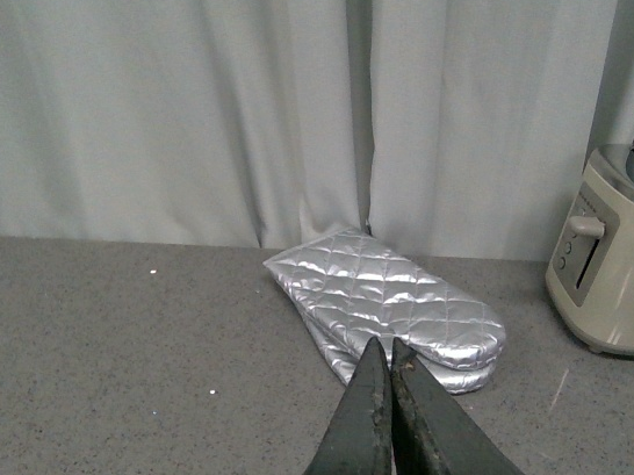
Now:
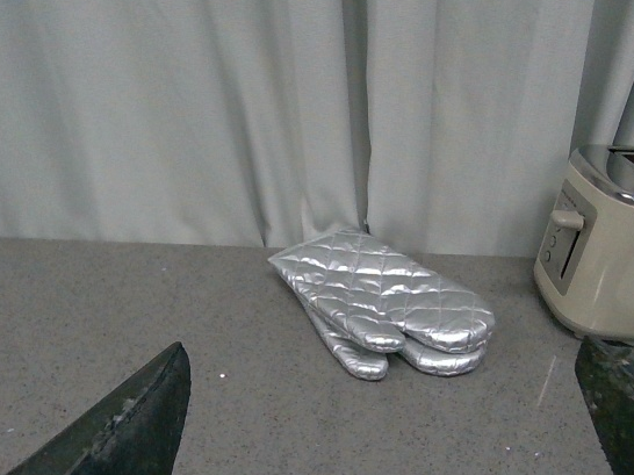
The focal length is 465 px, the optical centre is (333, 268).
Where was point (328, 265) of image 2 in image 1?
[327, 270]
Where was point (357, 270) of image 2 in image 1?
[358, 275]
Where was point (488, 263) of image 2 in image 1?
[496, 267]
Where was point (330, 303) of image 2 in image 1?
[329, 313]
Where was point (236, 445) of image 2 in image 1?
[225, 472]
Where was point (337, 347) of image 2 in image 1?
[336, 362]
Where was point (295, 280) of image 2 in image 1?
[292, 287]
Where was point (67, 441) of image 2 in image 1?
on the gripper
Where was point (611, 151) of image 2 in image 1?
[633, 151]
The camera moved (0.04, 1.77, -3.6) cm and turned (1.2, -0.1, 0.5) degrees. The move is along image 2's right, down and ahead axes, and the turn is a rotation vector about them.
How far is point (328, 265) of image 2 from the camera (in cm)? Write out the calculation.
Match in image 1: (327, 270)
Lens distortion: small
With the camera's turn undone = (327, 270) rotated by (-1.2, 0.1, -0.5) degrees = (328, 280)
Disparity in y = 280 - 265 = 15 px
Pixels from centre = 280 - 268 = 12 px
Depth = (focal length * move down - pixels from centre * move ahead) / disparity = (465 * 1.77 - 12 * (-3.6)) / 15 = (823.05 - (-43.2)) / 15 = 866.25 / 15 = 57.8 cm
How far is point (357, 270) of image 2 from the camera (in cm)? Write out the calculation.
Match in image 1: (358, 275)
Lens distortion: small
With the camera's turn undone = (358, 275) rotated by (-1.2, 0.1, -0.5) degrees = (359, 285)
Disparity in y = 285 - 270 = 15 px
Pixels from centre = 285 - 268 = 17 px
Depth = (focal length * move down - pixels from centre * move ahead) / disparity = (465 * 1.77 - 17 * (-3.6)) / 15 = (823.05 - (-61.2)) / 15 = 884.25 / 15 = 59.0 cm
